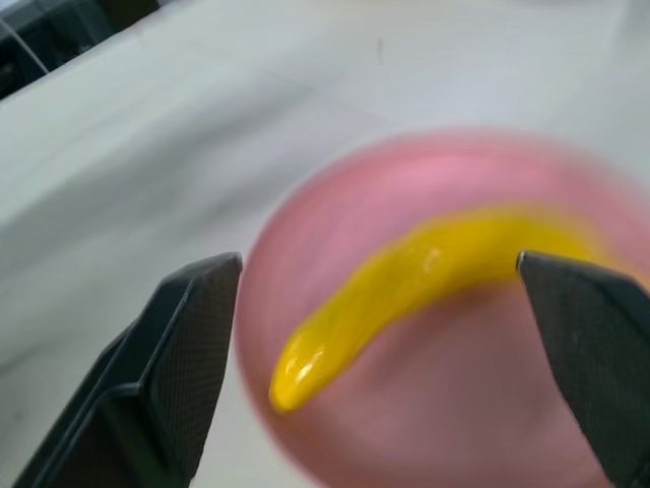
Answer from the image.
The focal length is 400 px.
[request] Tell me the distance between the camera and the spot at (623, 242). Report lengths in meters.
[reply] 0.187 m
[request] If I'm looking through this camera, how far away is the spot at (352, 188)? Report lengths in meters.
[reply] 0.251 m
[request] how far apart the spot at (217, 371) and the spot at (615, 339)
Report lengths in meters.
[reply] 0.075 m
